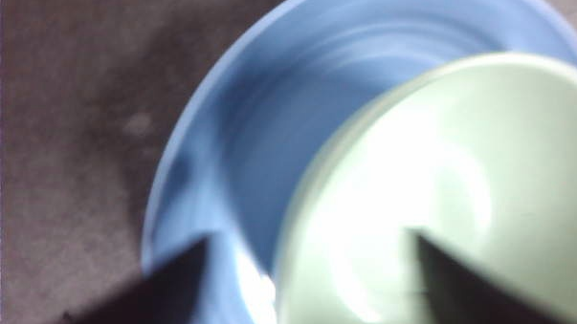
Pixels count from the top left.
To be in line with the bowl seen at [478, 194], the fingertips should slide 67 millimetres right.
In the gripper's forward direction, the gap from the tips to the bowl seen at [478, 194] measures 54 millimetres.
